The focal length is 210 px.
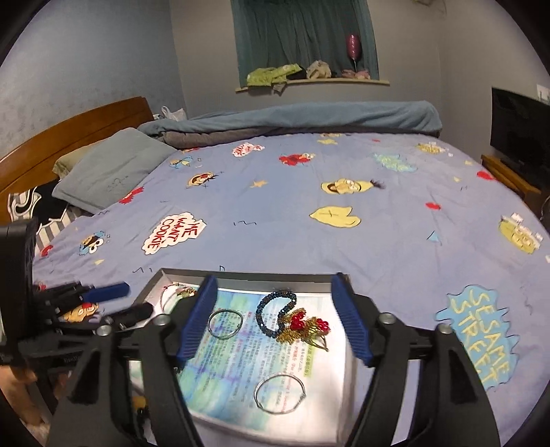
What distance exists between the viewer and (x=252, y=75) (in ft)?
5.914

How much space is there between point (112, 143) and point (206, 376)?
4.049ft

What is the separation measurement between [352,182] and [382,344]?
49.8cm

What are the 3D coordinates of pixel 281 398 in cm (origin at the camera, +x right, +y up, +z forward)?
(0.9, -17.0, 15.7)

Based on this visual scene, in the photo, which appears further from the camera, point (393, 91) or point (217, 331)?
point (393, 91)

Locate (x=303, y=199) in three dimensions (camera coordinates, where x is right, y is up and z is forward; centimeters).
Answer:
(7.0, 5.9, 47.6)

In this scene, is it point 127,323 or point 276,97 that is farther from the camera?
point 276,97

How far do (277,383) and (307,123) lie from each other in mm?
1092

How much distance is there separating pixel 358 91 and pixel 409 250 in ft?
6.913

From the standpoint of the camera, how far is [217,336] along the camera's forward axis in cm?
23.2

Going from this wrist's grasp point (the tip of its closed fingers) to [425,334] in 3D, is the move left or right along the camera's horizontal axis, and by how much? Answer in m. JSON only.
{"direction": "right", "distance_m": 0.067}

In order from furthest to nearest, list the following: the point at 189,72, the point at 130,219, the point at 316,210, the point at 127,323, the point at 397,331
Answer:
the point at 189,72, the point at 130,219, the point at 316,210, the point at 127,323, the point at 397,331

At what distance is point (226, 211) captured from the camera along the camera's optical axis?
49.6 cm

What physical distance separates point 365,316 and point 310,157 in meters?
0.695

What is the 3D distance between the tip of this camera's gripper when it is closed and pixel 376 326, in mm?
70

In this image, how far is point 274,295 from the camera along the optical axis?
270 mm

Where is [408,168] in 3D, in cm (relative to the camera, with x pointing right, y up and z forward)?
(41.4, 17.4, 52.7)

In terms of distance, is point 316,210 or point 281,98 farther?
point 281,98

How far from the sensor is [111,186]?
69.9cm

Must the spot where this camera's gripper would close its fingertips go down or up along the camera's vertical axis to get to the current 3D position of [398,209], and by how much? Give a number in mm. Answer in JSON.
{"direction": "up", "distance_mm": 69}

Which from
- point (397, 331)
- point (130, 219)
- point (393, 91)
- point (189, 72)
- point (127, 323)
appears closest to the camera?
point (397, 331)

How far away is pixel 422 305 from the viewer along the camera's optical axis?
204 mm

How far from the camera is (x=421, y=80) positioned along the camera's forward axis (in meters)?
1.394

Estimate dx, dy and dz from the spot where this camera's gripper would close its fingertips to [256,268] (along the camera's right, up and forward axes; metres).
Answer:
(-0.025, -0.029, 0.195)

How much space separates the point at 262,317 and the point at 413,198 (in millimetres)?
404

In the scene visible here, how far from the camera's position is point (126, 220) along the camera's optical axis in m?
0.539

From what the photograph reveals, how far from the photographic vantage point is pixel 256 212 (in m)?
0.467
